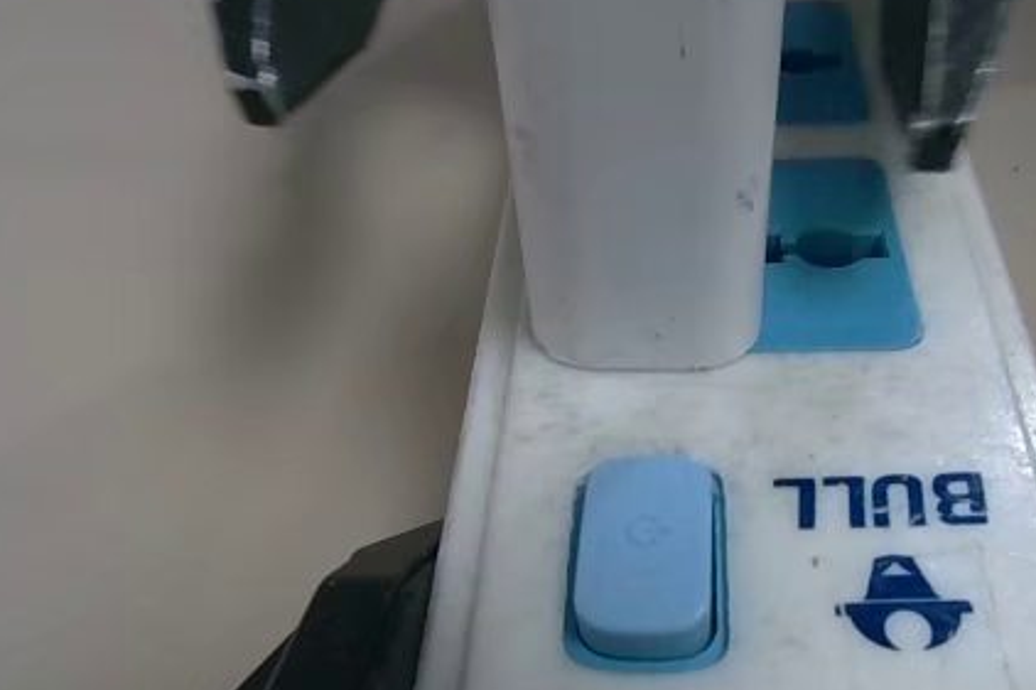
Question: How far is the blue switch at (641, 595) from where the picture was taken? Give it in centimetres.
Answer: 7.6 centimetres

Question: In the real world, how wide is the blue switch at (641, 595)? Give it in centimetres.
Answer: 1.1 centimetres

